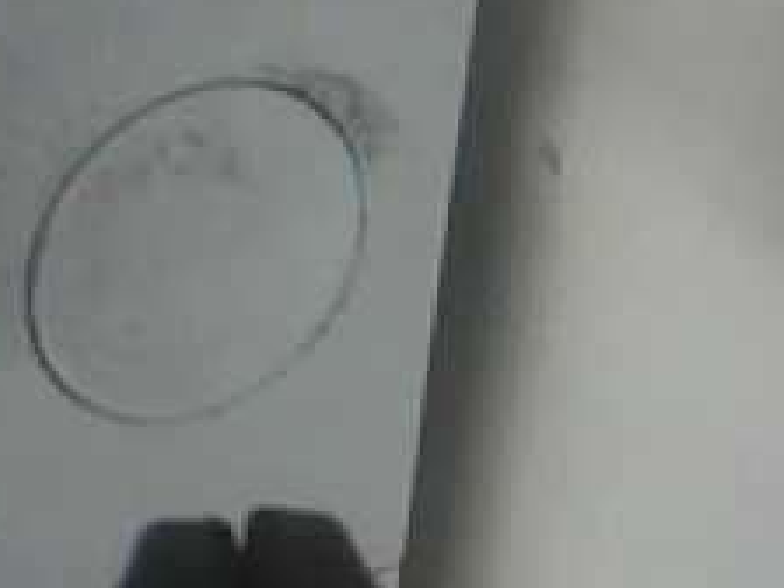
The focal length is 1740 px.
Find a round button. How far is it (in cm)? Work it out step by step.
Location: (201, 250)
Endpoints: (44, 360), (349, 143)
Span in the image = sqrt((349 - 44)^2 + (360 - 143)^2) = 374 px
True span: about 3.5 cm
Distance = focal length * true span / span in the image = 1740 * 3.5 / 374 = 16.3 cm
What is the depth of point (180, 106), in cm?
15.5
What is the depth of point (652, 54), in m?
0.17
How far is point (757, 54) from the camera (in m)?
0.16
